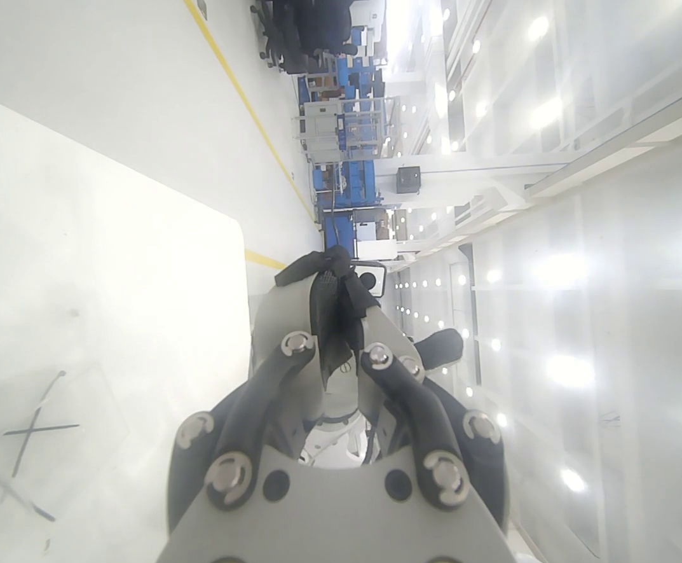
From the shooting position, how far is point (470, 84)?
229.02 inches

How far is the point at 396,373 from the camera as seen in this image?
0.274 feet

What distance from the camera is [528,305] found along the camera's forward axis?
4987mm

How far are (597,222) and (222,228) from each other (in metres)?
5.082

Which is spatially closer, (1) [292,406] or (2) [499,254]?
(1) [292,406]

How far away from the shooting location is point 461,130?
6180 millimetres

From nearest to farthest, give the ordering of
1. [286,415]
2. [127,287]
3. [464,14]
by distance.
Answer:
[286,415]
[127,287]
[464,14]

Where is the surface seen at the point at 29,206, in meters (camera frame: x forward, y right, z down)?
(0.264, -0.283, -0.068)

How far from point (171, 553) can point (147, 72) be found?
1962mm

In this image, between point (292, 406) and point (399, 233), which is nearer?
point (292, 406)

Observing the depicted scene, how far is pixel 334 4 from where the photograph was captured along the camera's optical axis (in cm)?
335.0

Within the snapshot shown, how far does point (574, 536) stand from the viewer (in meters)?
4.302

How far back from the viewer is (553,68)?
420.5cm

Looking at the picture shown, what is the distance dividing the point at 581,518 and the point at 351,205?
21.241 feet

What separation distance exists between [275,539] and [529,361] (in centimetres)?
609.1

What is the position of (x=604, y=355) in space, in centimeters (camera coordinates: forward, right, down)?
(385.7, 363.9, 102.8)

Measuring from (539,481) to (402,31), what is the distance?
8.752m

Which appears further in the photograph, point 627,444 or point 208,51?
point 627,444

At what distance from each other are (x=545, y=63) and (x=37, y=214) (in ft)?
20.451

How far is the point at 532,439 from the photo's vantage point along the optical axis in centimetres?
487.5

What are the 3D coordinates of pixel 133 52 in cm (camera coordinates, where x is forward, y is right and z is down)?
(132.4, -95.2, -104.9)

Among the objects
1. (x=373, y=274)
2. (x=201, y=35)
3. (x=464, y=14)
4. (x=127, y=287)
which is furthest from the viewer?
(x=464, y=14)

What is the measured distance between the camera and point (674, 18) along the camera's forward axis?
9.618ft
